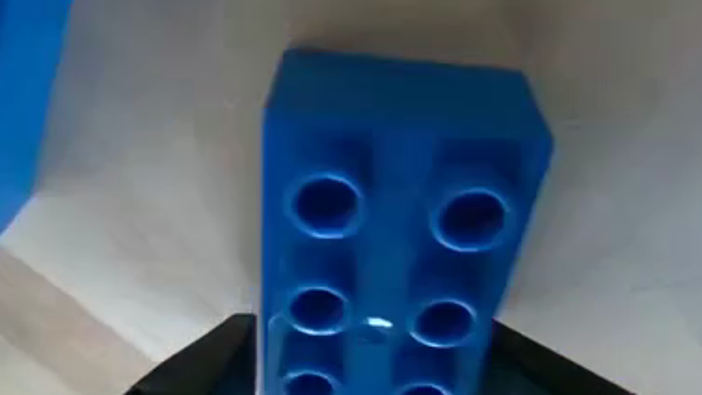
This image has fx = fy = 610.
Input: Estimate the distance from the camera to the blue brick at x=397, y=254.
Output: 74mm
